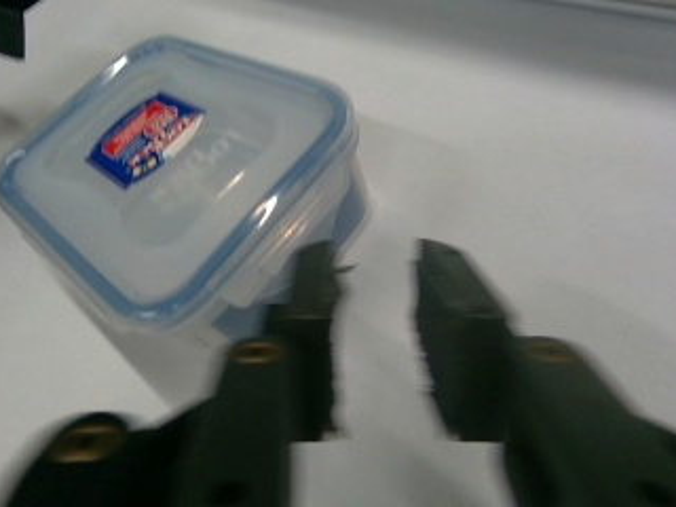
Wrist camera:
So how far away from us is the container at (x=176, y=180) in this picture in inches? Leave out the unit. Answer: 5.4
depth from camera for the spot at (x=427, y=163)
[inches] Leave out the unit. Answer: 7.1
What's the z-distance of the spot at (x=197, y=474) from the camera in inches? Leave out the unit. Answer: 1.9
